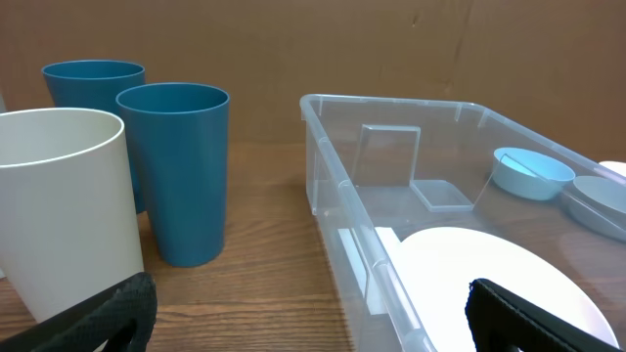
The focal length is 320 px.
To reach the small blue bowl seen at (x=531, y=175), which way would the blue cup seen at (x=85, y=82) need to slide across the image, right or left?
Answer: right
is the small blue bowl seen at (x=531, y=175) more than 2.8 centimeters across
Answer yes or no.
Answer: yes
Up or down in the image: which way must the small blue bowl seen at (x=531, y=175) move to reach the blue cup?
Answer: up
